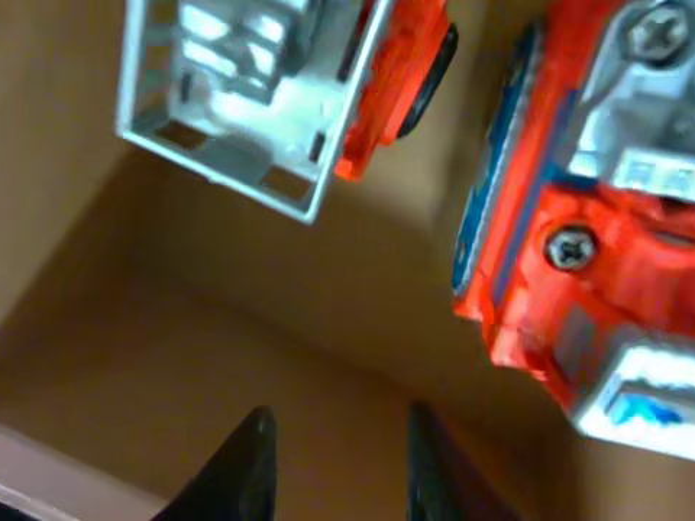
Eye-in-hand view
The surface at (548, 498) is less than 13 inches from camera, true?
yes
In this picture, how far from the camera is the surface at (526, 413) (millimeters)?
200 millimeters or so.
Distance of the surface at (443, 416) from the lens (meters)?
Roughly 0.206 meters from the viewpoint.
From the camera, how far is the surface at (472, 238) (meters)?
The depth is 0.129 meters.
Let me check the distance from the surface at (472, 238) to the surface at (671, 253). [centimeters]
Close to 4.8 centimeters.
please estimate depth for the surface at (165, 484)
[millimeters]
Roughly 123 millimeters from the viewpoint.
